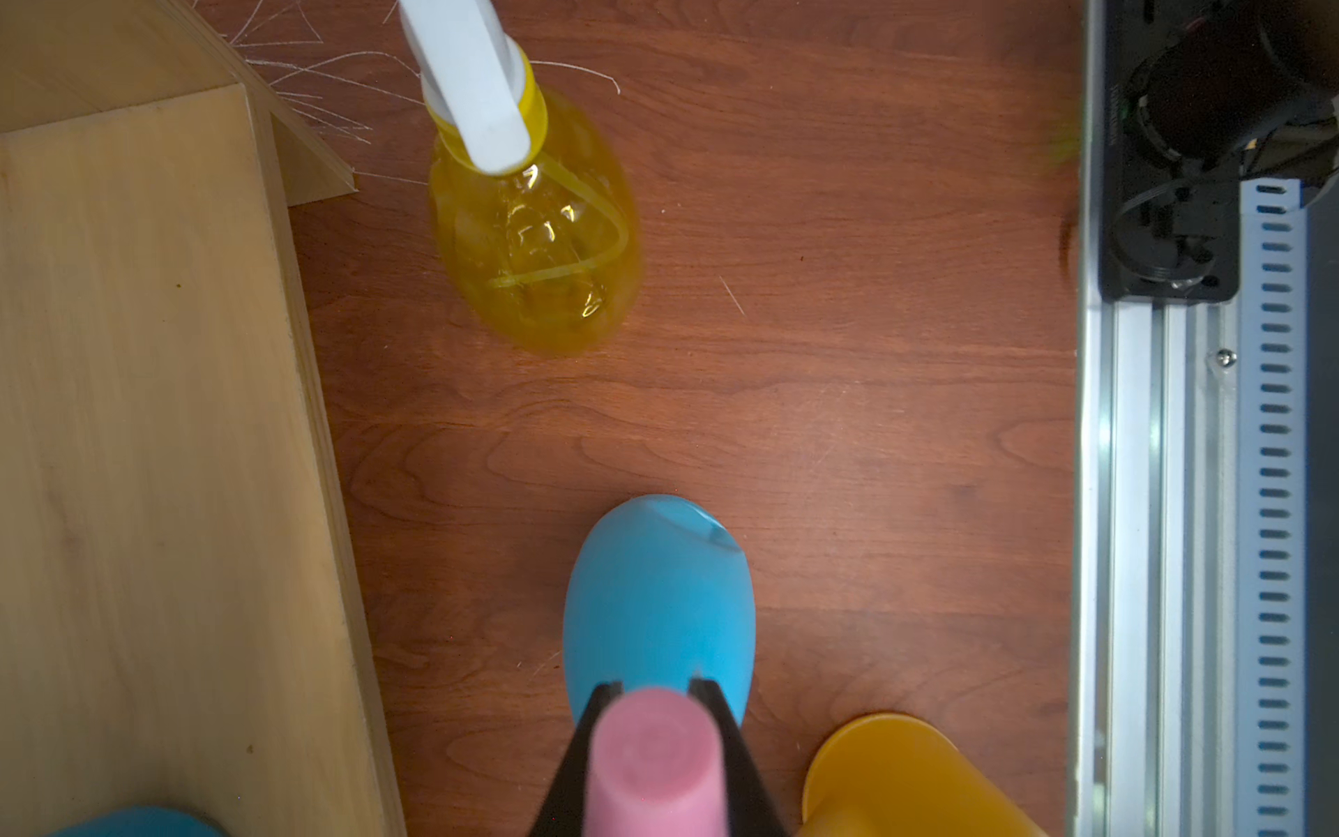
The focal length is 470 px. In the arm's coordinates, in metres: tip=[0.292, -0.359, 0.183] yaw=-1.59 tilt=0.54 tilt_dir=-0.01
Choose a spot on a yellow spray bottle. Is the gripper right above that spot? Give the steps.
Yellow spray bottle: at (532, 201)
Where the gripper would land: (659, 697)
Error right in the picture ≈ -0.043 m
Error up in the picture ≈ 0.129 m
Picture right, in the arm's axes = (cos(yaw), sin(yaw)) = (cos(-1.59), sin(-1.59)) = (-0.019, -1.000)
Picture up, in the arm's axes = (-sin(yaw), cos(yaw)) = (1.000, -0.019)
Move = error right × picture right + error up × picture up = -0.043 × (-0.019, -1.000) + 0.129 × (1.000, -0.019) = (0.130, 0.041) m
New position = tip + move = (0.292, -0.359) + (0.130, 0.041) = (0.422, -0.318) m
Distance to move = √(0.130² + 0.041²) = 0.136 m
Lined up (within 0.02 m)? 0.136 ≥ 0.02, so no
